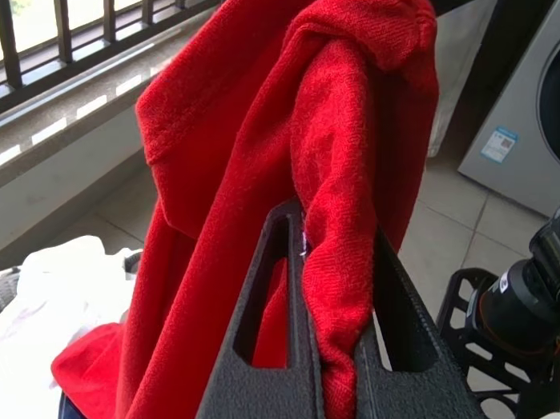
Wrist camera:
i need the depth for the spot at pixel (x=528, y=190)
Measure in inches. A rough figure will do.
60
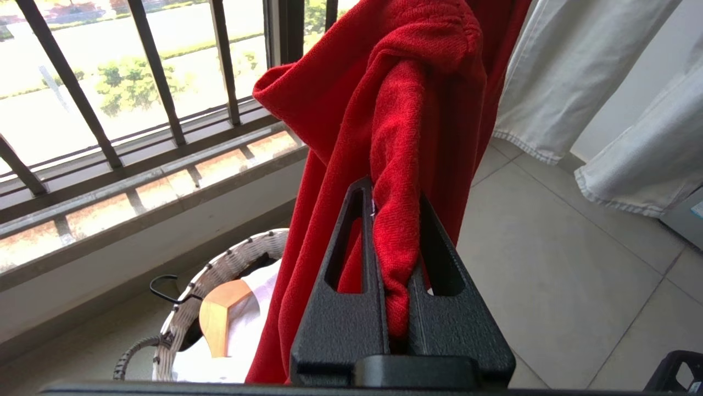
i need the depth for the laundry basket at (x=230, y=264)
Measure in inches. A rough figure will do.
25
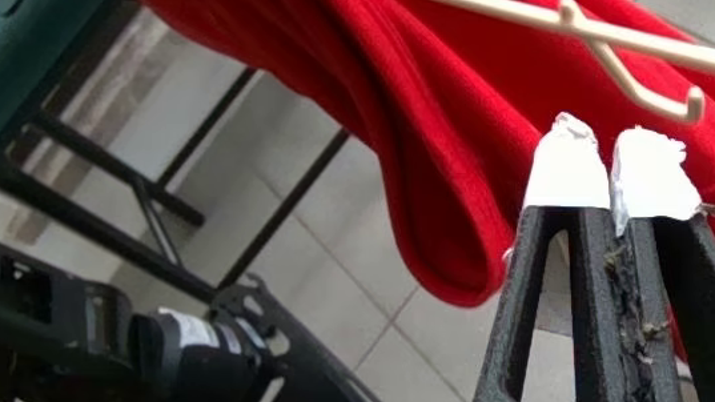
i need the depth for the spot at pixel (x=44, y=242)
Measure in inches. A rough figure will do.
68
